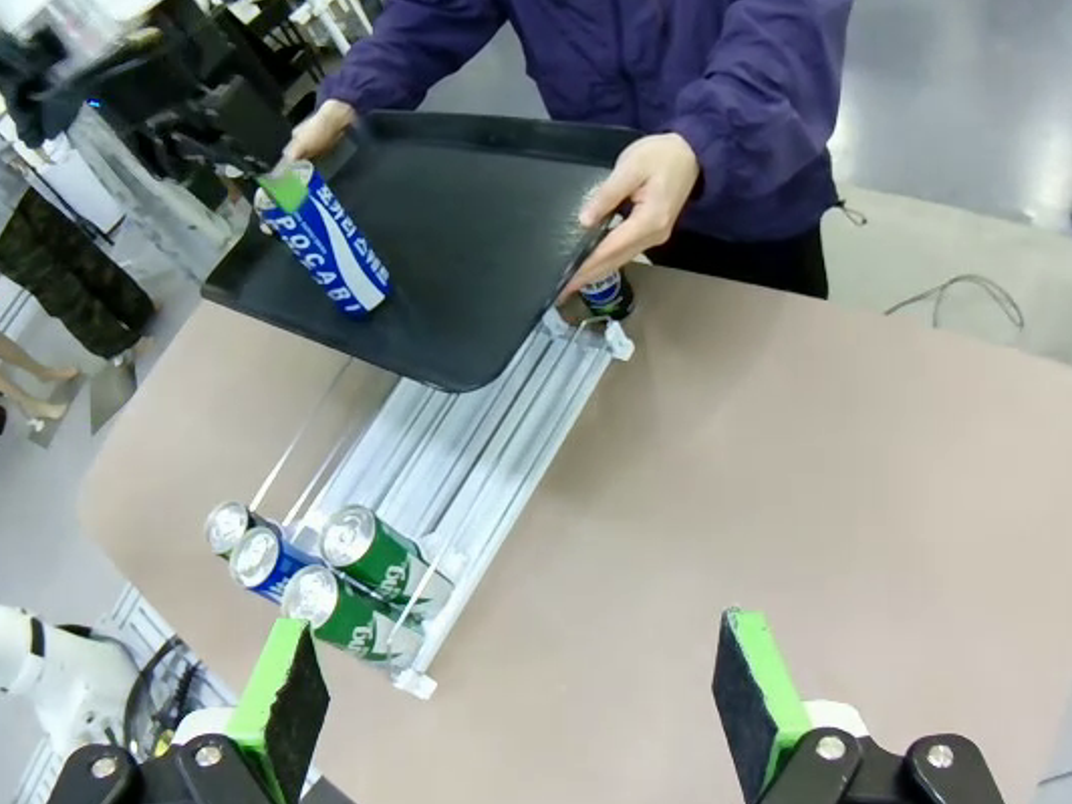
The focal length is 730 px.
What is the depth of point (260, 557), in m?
0.54
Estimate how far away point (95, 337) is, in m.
2.41
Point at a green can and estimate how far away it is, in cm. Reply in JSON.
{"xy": [361, 547], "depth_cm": 51.1}
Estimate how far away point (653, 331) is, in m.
0.70
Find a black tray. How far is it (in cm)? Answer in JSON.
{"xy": [468, 200], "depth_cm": 62.4}
